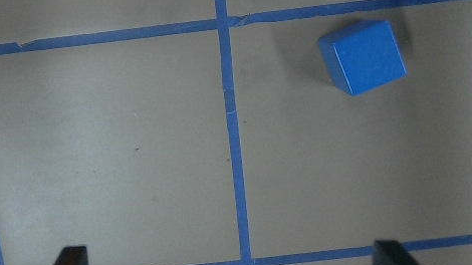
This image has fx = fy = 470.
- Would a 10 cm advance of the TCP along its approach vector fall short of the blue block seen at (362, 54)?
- Yes.
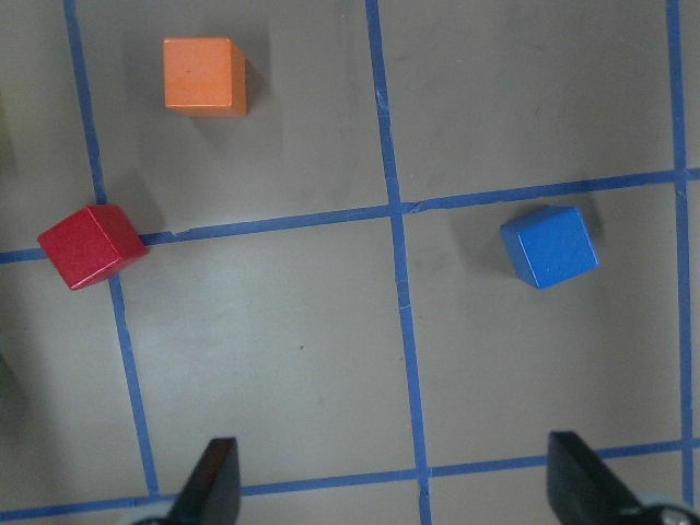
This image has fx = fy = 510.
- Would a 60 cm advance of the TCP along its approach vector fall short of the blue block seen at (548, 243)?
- No.
